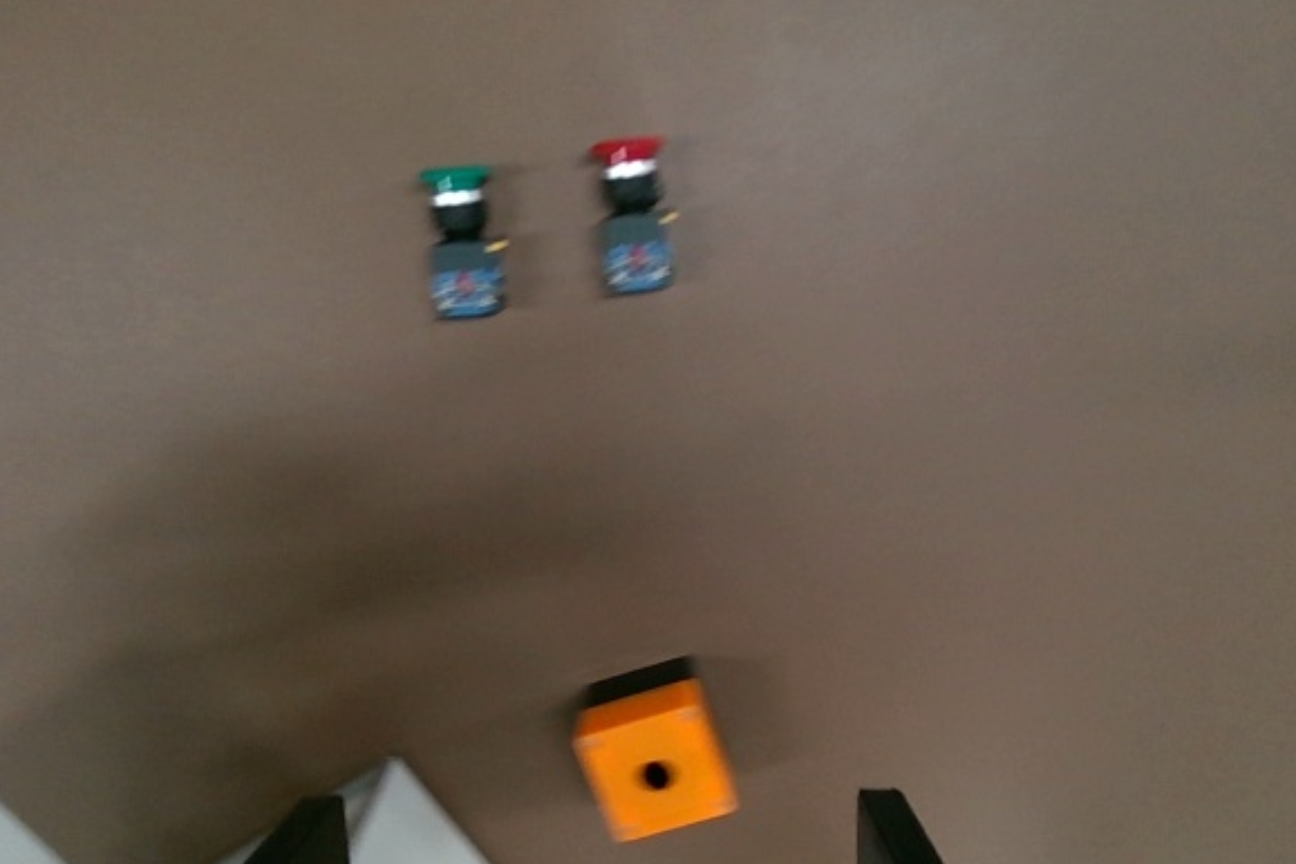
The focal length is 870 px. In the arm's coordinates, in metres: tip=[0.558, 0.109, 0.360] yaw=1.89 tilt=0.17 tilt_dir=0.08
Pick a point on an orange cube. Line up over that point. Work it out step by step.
Orange cube: pixel (648, 746)
Spot straight below the gripper: (661, 418)
Error right in the image ≈ -0.008 m
Error up in the image ≈ -0.183 m
Image right, in the arm's axes = (cos(yaw), sin(yaw)) = (cos(1.89), sin(1.89)) = (-0.314, 0.949)
Image up, in the arm's axes = (-sin(yaw), cos(yaw)) = (-0.949, -0.314)
Move = error right × image right + error up × image up = -0.008 × (-0.314, 0.949) + (-0.183) × (-0.949, -0.314) = (0.176, 0.050) m
Target = tip + move = (0.558, 0.109) + (0.176, 0.050) = (0.734, 0.159) m
Length of the move = √(0.176² + 0.050²) = 0.183 m
Lined up to begin with (within 0.02 m)? 0.183 ≥ 0.02, so no
